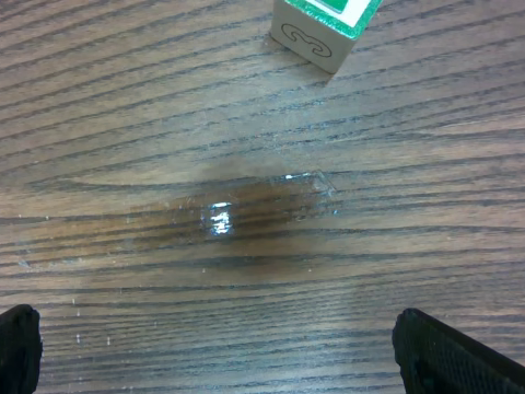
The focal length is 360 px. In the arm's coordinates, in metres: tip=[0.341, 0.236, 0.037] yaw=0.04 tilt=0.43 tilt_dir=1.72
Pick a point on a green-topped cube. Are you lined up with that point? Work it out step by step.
Green-topped cube: pixel (323, 26)
Where the gripper would land: (231, 284)
Offset right in the picture ≈ 0.029 m
Offset up in the picture ≈ 0.086 m
Picture right, in the arm's axes = (cos(yaw), sin(yaw)) = (cos(0.04), sin(0.04)) = (0.999, 0.040)
Picture up, in the arm's axes = (-sin(yaw), cos(yaw)) = (-0.040, 0.999)
Move = offset right * picture right + offset up * picture up = 0.029 * (0.999, 0.040) + 0.086 * (-0.040, 0.999) = (0.026, 0.087) m
Target = tip + move = (0.341, 0.236) + (0.026, 0.087) = (0.367, 0.323) m
Distance to move = sqrt(0.026^2 + 0.087^2) = 0.091 m
Lined up (within 0.02 m)? 0.091 >= 0.02, so no
